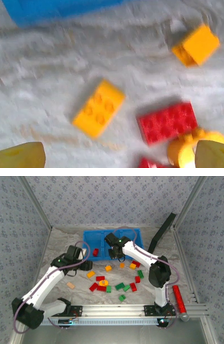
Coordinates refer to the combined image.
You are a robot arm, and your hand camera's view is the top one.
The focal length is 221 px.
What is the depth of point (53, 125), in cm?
24.5
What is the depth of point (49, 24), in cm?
25.3
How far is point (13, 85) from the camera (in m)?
0.241
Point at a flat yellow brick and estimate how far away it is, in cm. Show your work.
Location: (98, 108)
Opposite edges: (83, 131), (115, 87)
Size in the image = √((115 − 83)² + (131 − 87)²) = 54 px
Real size ≈ 5.9 cm
Distance from the camera = focal length × real size ÷ size in the image = 221 × 5.9 ÷ 54 = 24.1 cm
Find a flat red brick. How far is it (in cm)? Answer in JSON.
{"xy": [167, 122], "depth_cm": 24.8}
